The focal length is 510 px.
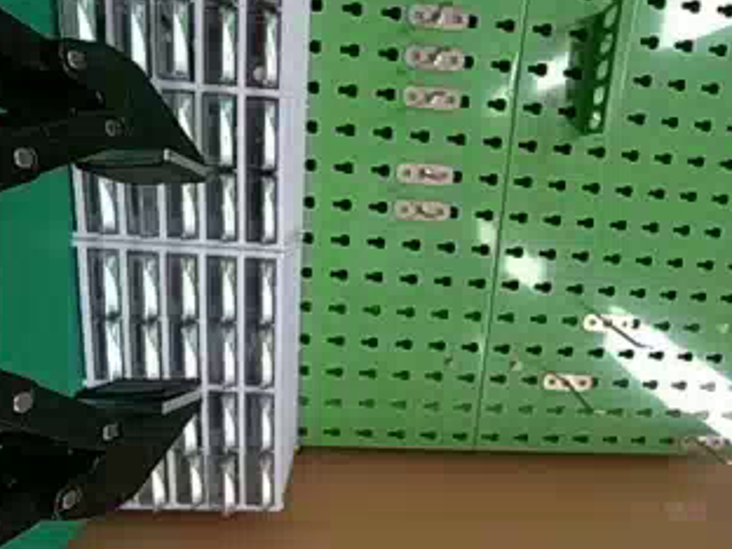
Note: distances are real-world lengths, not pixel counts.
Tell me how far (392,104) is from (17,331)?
536 millimetres

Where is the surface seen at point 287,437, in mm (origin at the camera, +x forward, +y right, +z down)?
(752, -113, 239)

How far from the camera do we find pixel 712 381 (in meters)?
0.835

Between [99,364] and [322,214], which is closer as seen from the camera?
[99,364]

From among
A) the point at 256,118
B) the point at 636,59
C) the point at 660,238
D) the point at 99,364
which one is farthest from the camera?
the point at 660,238

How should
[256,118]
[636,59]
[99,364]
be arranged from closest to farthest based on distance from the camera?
[256,118] < [99,364] < [636,59]

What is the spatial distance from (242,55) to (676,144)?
0.642 m

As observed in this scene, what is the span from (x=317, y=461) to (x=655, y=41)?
85.4cm

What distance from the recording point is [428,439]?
869 millimetres

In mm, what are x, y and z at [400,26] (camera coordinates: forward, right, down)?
(721, 50, -352)

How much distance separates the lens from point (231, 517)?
0.730 m

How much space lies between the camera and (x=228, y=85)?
58.4 centimetres

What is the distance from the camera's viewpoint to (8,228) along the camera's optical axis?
0.526m

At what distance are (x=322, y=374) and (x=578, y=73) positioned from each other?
2.030 feet

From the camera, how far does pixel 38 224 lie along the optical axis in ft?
1.879

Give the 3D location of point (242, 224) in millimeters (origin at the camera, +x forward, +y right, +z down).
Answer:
(615, -143, -59)

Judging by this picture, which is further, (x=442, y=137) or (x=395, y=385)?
(x=395, y=385)

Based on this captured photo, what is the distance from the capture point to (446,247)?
819 millimetres

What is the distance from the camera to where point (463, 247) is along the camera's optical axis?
0.791 metres

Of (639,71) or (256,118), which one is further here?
(639,71)

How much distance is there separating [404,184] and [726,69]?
1.709 ft

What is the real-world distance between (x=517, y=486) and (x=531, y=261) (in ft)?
1.225

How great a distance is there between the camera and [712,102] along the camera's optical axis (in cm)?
72.7
